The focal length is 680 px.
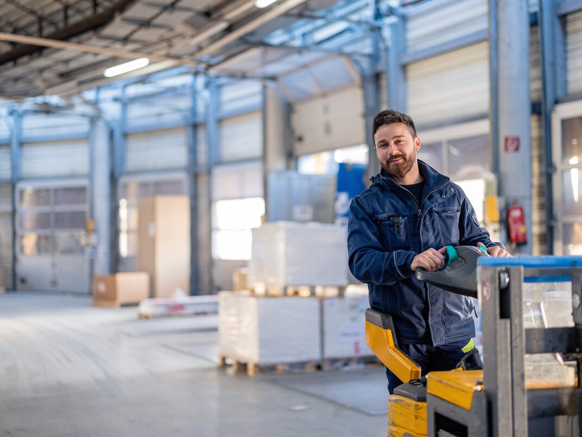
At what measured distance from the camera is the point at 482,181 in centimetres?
885

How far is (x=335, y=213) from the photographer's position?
10.7 metres

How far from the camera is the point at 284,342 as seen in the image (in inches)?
271

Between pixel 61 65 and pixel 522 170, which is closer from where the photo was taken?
pixel 522 170

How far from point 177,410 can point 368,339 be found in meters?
3.12

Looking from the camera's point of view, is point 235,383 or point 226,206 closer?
point 235,383

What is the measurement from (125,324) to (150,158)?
24.2ft

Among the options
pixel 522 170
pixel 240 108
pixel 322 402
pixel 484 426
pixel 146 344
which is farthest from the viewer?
pixel 240 108

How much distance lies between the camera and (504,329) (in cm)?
181

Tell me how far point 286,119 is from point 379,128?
1052 centimetres

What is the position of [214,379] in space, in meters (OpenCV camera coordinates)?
(-0.74, 1.56, 6.62)

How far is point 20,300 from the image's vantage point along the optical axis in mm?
16094

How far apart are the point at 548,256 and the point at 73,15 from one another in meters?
10.8

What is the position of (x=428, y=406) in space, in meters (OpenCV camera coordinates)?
(0.41, 0.56, 2.04)

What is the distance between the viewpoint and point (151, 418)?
5109 millimetres

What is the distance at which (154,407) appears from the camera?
17.8 feet

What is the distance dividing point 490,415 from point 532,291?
0.43m

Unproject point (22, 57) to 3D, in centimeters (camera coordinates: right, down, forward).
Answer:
(-459, -275, 1165)

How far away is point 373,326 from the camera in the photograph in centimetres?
261

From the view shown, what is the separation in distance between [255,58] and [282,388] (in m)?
6.34

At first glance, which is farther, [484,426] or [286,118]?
[286,118]

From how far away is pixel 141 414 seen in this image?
5219mm

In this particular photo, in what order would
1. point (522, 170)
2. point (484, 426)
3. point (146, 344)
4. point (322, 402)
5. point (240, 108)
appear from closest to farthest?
point (484, 426) → point (322, 402) → point (522, 170) → point (146, 344) → point (240, 108)
